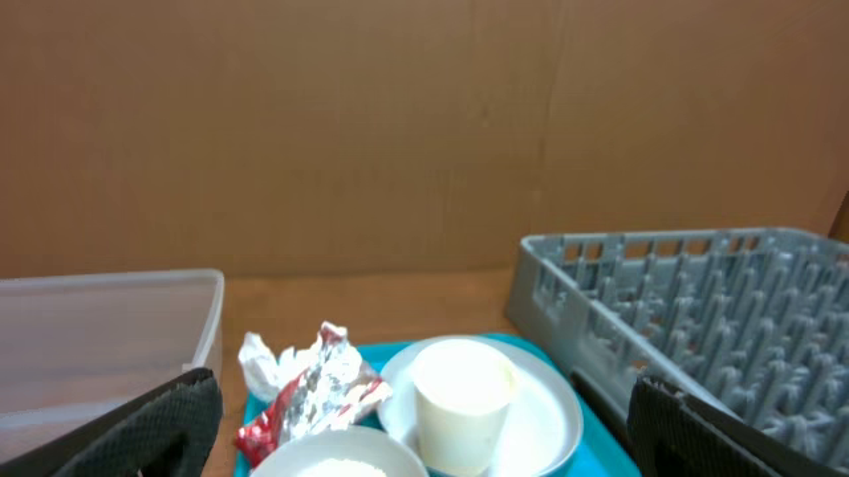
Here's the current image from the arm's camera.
(1) Given that the teal tray at (602,448) won't move, must the foil wrapper go left or right to reach it?
Solution: Right
(2) Picture-wise, is the teal tray at (602,448) up or down from the cup?
Solution: Down
(3) I'm trying to figure out the layout here. Is the teal tray at (602,448) on the left or the right of the cup in the photo?
Solution: Right
(4) Will moving the gripper forward by 0.08 metres undershoot the foil wrapper at the fingertips?
Solution: Yes
